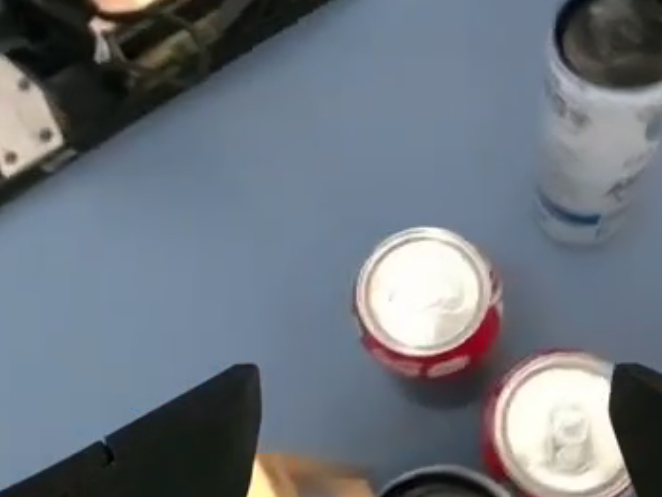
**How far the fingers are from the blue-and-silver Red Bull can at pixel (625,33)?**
7.5 in.

